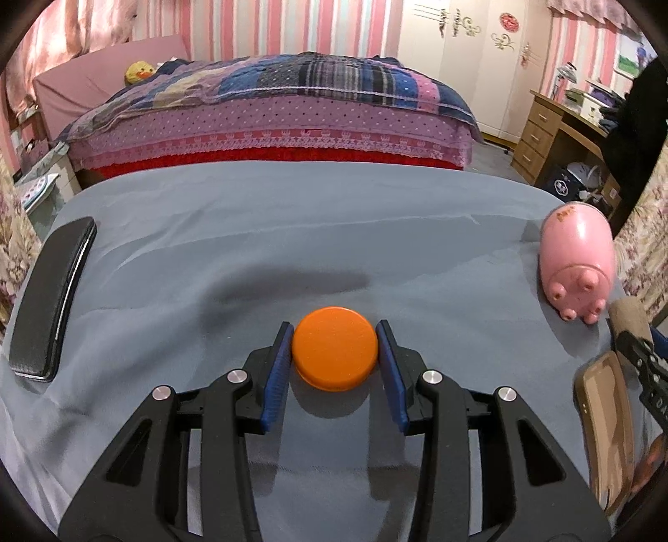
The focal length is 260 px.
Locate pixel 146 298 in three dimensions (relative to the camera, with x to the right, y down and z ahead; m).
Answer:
(-0.117, 0.018, 0.129)

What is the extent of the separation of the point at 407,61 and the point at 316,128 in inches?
62.66

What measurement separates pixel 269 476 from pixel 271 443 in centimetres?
1.7

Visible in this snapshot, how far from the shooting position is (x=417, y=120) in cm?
81.4

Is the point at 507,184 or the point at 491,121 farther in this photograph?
the point at 491,121

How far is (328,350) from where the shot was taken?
108mm

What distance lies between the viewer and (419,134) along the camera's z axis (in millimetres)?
855

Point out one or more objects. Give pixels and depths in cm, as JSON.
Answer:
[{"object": "grey-blue cloth-covered table", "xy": [334, 234], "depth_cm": 16.7}, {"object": "orange round lid", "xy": [335, 354], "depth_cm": 10.7}]

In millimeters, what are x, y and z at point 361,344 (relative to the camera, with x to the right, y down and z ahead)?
(12, 32, 110)

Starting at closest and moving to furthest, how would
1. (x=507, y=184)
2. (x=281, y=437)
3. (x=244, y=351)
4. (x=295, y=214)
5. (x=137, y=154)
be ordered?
(x=281, y=437), (x=244, y=351), (x=295, y=214), (x=507, y=184), (x=137, y=154)

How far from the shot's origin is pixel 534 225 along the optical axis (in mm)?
203

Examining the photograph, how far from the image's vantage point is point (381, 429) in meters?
0.10

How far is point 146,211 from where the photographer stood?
18.0 cm

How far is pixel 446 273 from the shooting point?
163 millimetres

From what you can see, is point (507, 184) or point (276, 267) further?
point (507, 184)

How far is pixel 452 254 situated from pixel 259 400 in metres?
0.16

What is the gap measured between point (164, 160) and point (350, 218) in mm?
1149

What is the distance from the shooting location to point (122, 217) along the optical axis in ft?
0.57
